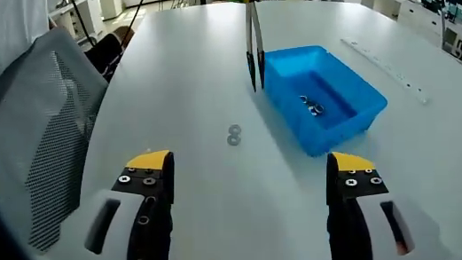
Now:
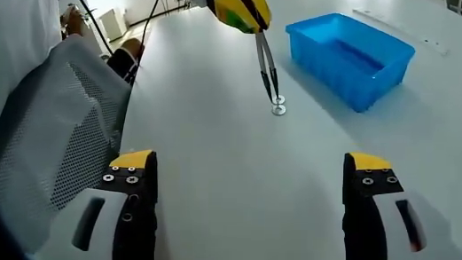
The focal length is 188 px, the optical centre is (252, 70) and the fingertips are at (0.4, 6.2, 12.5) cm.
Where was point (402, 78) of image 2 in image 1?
[368, 127]
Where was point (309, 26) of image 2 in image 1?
[284, 56]
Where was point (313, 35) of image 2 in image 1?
[286, 67]
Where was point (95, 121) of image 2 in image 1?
[71, 111]
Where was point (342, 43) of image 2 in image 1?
[317, 78]
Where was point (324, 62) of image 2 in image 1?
[289, 100]
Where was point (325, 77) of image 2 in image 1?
[287, 115]
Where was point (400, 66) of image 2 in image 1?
[366, 118]
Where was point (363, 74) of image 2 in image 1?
[318, 126]
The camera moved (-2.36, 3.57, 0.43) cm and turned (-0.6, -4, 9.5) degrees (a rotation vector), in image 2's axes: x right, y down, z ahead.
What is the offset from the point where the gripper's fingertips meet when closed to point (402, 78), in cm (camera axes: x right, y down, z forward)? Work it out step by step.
Match in image 1: (368, 127)
Lens distortion: too large to triangulate
Depth ≈ 20.0 cm
Right of the camera ≈ 20.9 cm
Down from the camera ≈ 1.1 cm
Offset = (right, down, depth) - fingertips = (20.9, 1.1, 20.0) - (0.4, 6.2, 12.5) = (20.5, -5.1, 7.5) cm
Between the fingers? no
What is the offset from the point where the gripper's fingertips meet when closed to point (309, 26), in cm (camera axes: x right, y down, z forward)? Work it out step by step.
Match in image 1: (284, 56)
Lens distortion: too large to triangulate
Depth ≈ 29.2 cm
Right of the camera ≈ 9.3 cm
Down from the camera ≈ -7.3 cm
Offset = (right, down, depth) - fingertips = (9.3, -7.3, 29.2) - (0.4, 6.2, 12.5) = (8.9, -13.5, 16.7) cm
Between the fingers? no
